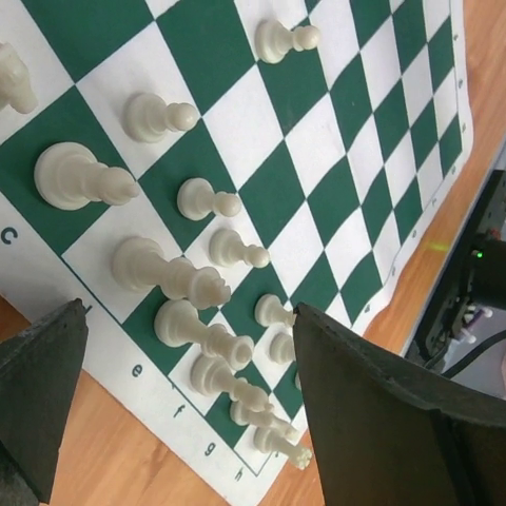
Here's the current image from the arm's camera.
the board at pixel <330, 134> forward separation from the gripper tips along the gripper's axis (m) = 0.11
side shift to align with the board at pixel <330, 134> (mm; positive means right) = +71
